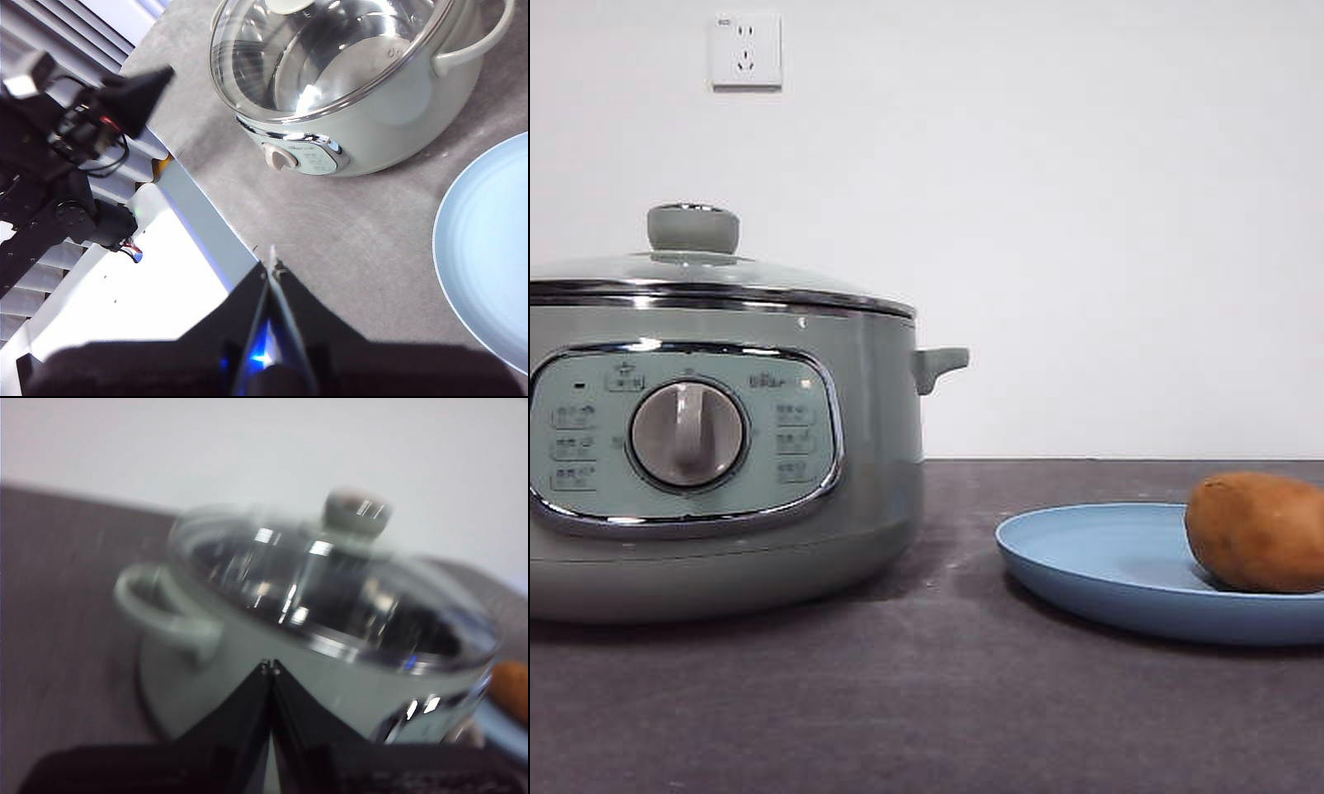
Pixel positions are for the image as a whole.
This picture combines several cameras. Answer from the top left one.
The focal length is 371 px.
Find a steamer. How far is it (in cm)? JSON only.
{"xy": [362, 99], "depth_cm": 28.0}
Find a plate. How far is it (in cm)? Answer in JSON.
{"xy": [486, 247], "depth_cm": 31.3}
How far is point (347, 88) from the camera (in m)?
0.427
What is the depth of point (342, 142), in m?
0.320
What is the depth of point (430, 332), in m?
0.316
